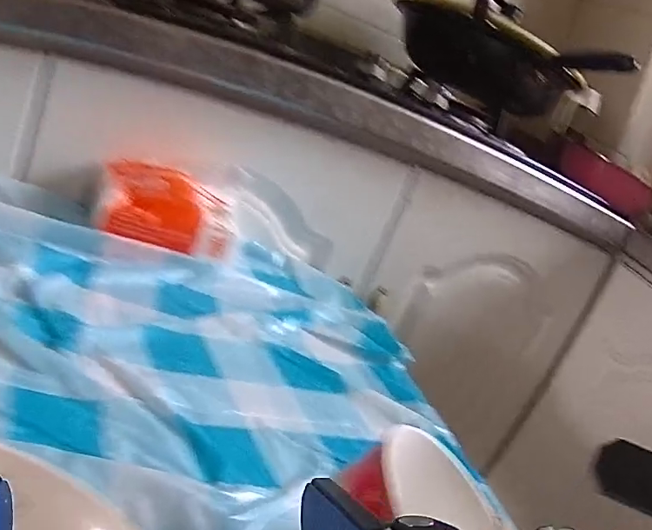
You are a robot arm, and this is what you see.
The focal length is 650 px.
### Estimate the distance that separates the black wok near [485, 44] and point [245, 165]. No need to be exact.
44cm.

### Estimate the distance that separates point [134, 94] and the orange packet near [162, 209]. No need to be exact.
12cm.

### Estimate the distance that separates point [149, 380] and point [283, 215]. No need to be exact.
32cm.

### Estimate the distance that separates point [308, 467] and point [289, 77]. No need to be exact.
36cm.

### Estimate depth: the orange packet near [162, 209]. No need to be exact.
53cm.

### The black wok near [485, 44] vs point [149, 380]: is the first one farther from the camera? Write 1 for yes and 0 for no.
1

